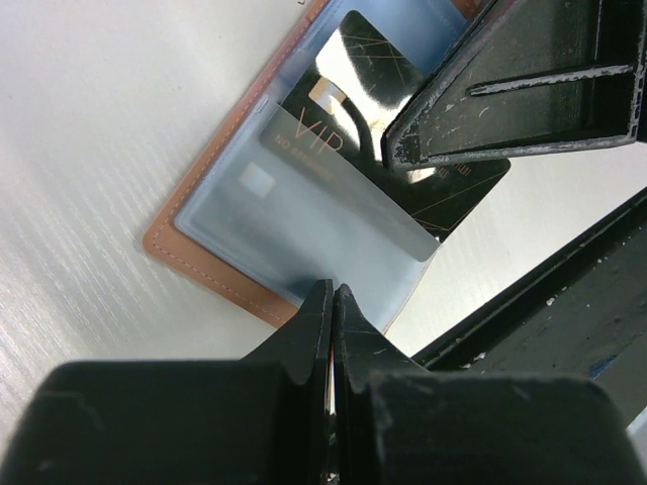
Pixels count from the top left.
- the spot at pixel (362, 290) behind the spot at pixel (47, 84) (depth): 0.044m
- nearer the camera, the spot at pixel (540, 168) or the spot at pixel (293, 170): the spot at pixel (293, 170)
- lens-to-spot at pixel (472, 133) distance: 0.140m
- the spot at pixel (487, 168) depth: 0.154m
